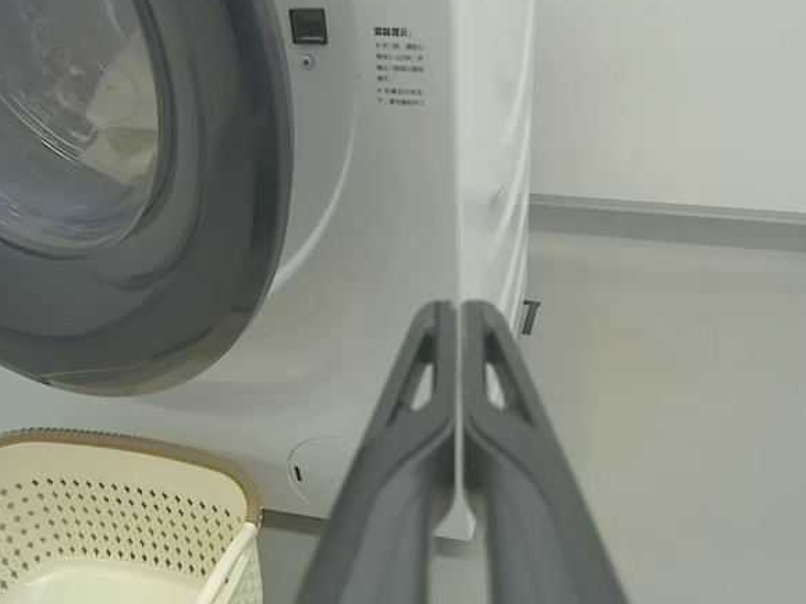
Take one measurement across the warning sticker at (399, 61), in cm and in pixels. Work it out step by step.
Physical size ~ 4.2 cm
Endpoints: (398, 105), (401, 26)
Size in the image = sqrt((401 - 398)**2 + (105 - 26)**2) = 79 px
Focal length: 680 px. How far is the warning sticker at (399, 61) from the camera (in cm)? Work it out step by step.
Depth = focal length * physical size / size in the image = 680 * 4.2 / 79 = 36.2 cm
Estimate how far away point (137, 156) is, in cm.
52.6
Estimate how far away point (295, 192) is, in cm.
44.7
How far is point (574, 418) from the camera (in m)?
0.747
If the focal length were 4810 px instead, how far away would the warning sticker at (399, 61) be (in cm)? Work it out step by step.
Depth = focal length * physical size / size in the image = 4810 * 4.2 / 79 = 255.7 cm
